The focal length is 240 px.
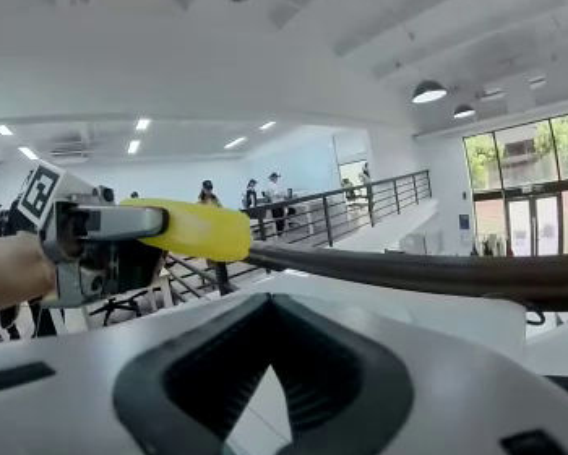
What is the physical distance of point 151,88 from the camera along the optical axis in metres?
2.04

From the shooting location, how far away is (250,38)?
2.65 m

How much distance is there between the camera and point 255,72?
2751mm

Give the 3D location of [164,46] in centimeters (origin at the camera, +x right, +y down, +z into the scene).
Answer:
(-133.3, -191.4, 202.5)

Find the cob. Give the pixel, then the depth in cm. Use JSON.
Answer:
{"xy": [190, 229], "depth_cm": 22.4}

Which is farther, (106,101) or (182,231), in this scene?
(106,101)

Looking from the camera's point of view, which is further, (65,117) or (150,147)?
(150,147)

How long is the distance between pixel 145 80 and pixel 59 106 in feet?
2.91

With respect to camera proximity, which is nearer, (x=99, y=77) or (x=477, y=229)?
(x=99, y=77)

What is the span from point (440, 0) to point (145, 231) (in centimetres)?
433.5

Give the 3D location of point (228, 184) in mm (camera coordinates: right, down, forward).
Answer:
(-1425, -1058, 6062)

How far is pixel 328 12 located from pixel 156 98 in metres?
2.78

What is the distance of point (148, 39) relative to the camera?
1.90 m

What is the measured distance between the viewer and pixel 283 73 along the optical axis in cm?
301.4

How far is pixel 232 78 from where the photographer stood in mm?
2569

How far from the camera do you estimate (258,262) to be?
2.771 feet

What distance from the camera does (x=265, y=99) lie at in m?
2.87

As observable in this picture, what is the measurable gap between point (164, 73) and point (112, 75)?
547 millimetres
